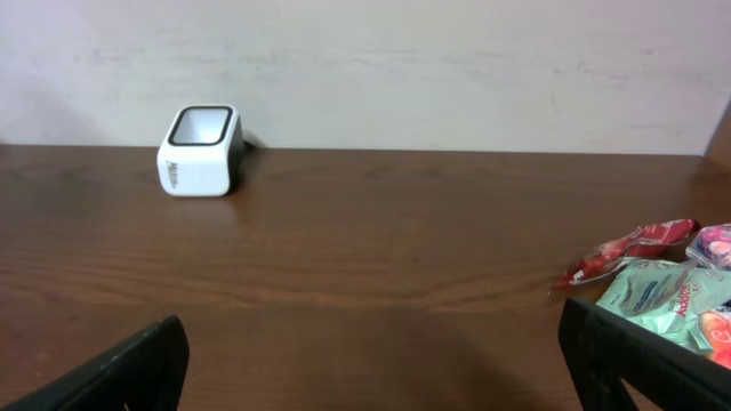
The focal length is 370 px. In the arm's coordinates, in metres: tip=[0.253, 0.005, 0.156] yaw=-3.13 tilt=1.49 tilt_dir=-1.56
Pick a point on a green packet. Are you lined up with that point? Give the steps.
Green packet: at (660, 292)
Where the gripper would land if it went straight down: below the picture
Gap right in the picture ≈ 0.239 m
Gap up in the picture ≈ 0.156 m
Picture right, in the arm's axes = (cos(yaw), sin(yaw)) = (cos(-3.13), sin(-3.13)) = (-1.000, -0.012)
Picture up, in the arm's axes = (-sin(yaw), cos(yaw)) = (0.012, -1.000)
Move = gap right * picture right + gap up * picture up = 0.239 * (-1.000, -0.012) + 0.156 * (0.012, -1.000) = (-0.237, -0.159) m
Goal = tip + move = (0.253, 0.005) + (-0.237, -0.159) = (0.016, -0.154) m
Distance to move = sqrt((-0.237)^2 + (-0.159)^2) = 0.285 m
Lined up (within 0.02 m)? 0.285 >= 0.02, so no
